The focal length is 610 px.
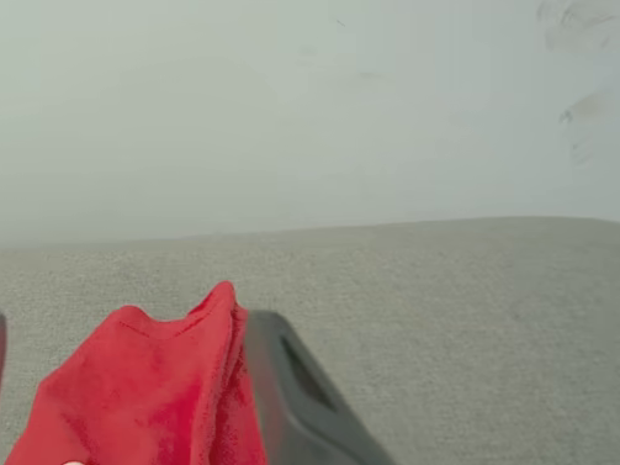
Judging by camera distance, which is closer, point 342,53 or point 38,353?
point 38,353

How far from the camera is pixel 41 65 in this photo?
567 millimetres

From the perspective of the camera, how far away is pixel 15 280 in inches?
16.05

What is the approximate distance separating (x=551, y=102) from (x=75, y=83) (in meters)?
0.461

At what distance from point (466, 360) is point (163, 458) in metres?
0.186

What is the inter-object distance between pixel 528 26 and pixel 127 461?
1.832 feet

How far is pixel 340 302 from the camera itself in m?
0.398

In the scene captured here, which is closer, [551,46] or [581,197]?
[551,46]

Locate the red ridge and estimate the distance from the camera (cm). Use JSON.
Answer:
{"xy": [170, 447], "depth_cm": 24.3}

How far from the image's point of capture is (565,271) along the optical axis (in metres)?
0.457

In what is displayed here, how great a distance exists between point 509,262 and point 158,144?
348mm

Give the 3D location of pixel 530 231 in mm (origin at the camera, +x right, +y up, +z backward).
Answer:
(157, -1, -519)

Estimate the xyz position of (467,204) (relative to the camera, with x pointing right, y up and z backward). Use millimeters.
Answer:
(157, 28, -718)

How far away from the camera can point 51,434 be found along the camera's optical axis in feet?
0.812

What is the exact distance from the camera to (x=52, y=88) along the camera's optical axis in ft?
1.900

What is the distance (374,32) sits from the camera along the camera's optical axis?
0.617 m

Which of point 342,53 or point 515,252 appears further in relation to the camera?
point 342,53

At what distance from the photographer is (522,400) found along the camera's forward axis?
336 mm
